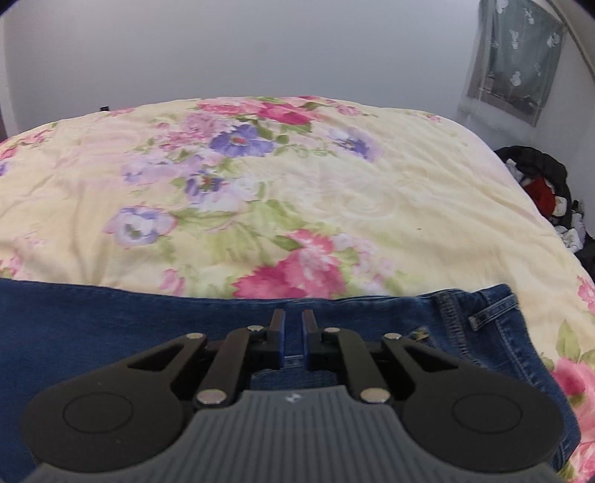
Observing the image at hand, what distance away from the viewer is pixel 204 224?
26.6 cm

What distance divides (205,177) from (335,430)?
0.325 metres

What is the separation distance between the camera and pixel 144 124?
478mm

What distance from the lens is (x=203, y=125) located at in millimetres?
456

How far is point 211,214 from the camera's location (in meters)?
0.276

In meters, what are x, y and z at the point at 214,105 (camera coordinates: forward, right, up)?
(0.541, -0.177, 0.322)

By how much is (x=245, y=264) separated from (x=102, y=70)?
209.8 cm

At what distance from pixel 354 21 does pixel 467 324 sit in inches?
66.62

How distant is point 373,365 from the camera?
0.070 m

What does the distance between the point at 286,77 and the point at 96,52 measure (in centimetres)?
139.4

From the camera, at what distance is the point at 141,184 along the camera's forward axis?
0.315 metres

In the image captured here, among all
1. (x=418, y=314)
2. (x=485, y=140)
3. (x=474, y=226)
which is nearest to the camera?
(x=418, y=314)

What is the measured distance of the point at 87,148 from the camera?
41.2 cm

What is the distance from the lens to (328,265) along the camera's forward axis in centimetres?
24.1

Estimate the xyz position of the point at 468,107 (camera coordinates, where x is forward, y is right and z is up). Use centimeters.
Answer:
(149.4, 122.7, 101.3)

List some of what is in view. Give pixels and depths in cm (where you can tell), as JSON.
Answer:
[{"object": "yellow floral bedspread", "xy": [298, 193], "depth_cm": 31.0}, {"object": "curtained window", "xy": [517, 60]}, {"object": "pants", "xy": [112, 320], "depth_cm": 18.8}]

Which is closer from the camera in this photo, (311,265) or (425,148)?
(311,265)

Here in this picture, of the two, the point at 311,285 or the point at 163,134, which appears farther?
the point at 163,134
